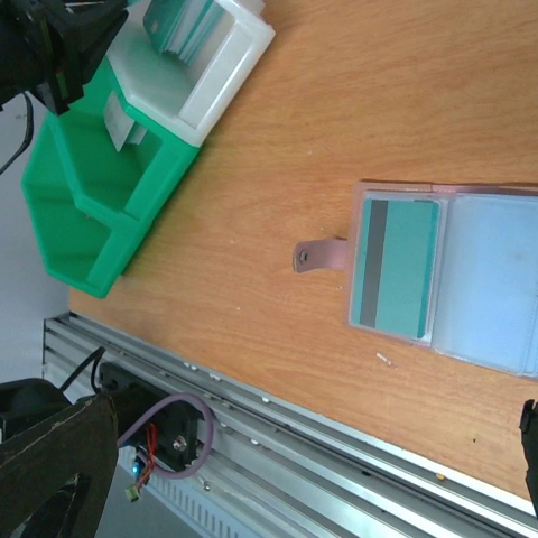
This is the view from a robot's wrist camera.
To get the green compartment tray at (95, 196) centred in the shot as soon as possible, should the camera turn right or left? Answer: Left.
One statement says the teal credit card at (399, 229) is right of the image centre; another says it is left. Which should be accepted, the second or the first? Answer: The first.
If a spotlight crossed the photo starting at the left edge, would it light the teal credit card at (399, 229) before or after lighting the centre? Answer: After.
